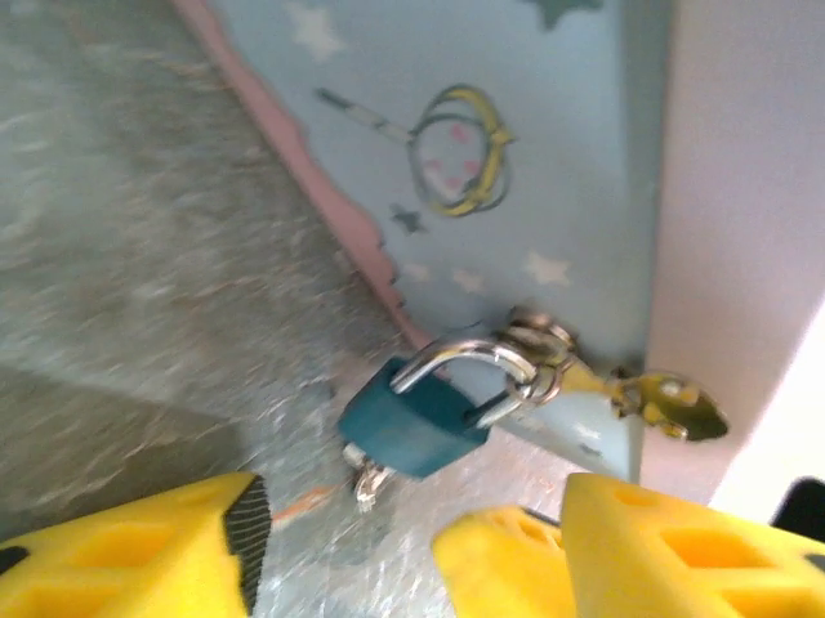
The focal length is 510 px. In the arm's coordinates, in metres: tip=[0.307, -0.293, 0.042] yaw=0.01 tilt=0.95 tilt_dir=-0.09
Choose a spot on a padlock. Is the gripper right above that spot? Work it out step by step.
Padlock: at (413, 422)
Going straight down, the gripper lands at: (301, 431)
Gap right in the image ≈ 0.009 m
Gap up in the image ≈ 0.008 m
Image right, in the arm's axes = (cos(yaw), sin(yaw)) = (cos(0.01), sin(0.01)) = (1.000, 0.010)
Image up, in the arm's axes = (-sin(yaw), cos(yaw)) = (-0.010, 1.000)
Move = gap right × image right + gap up × image up = 0.009 × (1.000, 0.010) + 0.008 × (-0.010, 1.000) = (0.009, 0.008) m
Target = tip + move = (0.307, -0.293) + (0.009, 0.008) = (0.316, -0.285) m
Length of the move = √(0.009² + 0.008²) = 0.012 m
Lined up (within 0.02 m)? 0.012 < 0.02, so yes
